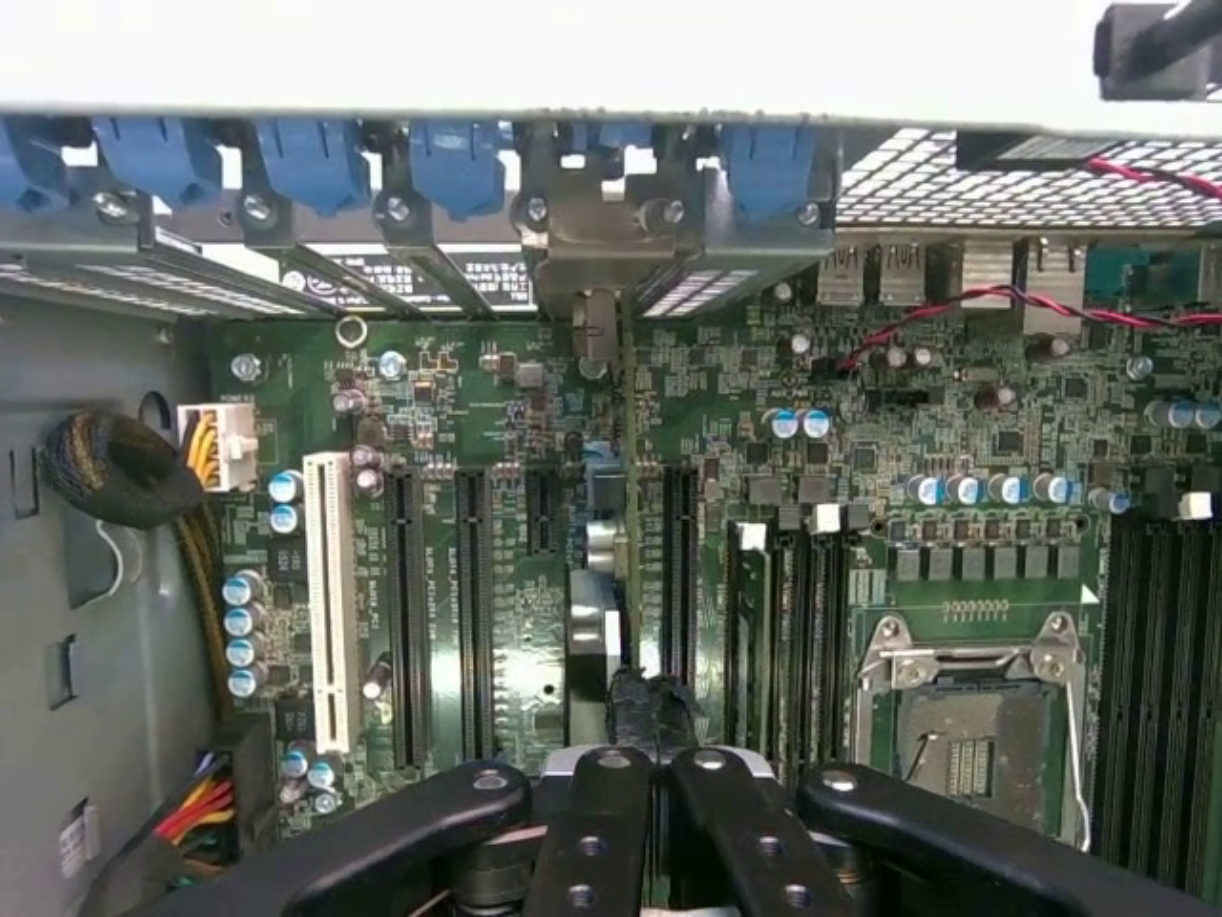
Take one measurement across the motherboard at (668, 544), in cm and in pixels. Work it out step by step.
Actual size ≈ 27.6 cm
Opposite edges: (224, 537), (1116, 552)
Size in the image = sqrt((1116 - 224)^2 + (552 - 537)^2) = 892 px
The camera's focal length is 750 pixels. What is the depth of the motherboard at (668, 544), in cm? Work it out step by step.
Depth = focal length * actual size / size in the image = 750 * 27.6 / 892 = 23.2 cm
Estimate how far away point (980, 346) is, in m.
0.229
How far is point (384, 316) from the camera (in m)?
0.217
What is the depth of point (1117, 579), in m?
0.238
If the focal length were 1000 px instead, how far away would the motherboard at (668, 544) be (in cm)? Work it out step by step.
Depth = focal length * actual size / size in the image = 1000 * 27.6 / 892 = 30.9 cm
